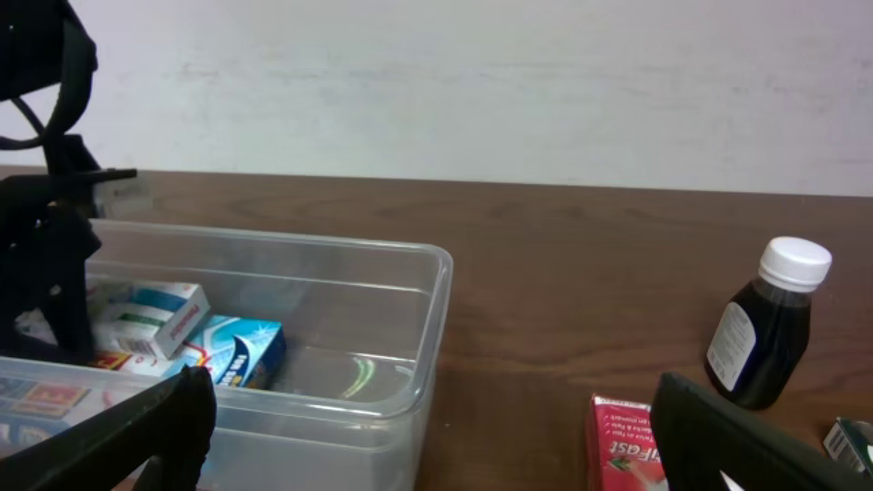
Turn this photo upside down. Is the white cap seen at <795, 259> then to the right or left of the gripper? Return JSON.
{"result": "left"}
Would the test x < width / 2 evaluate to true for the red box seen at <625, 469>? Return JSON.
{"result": "no"}
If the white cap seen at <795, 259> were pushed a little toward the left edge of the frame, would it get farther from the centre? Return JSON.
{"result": "no"}
